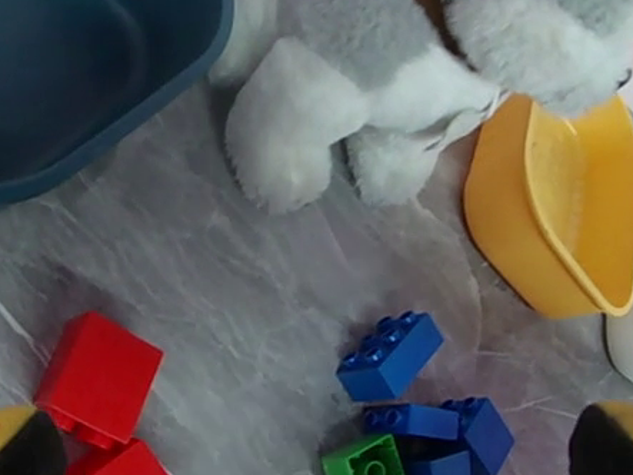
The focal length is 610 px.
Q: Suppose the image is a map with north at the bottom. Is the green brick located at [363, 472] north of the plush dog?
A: yes
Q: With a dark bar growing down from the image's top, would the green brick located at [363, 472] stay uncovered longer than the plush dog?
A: yes
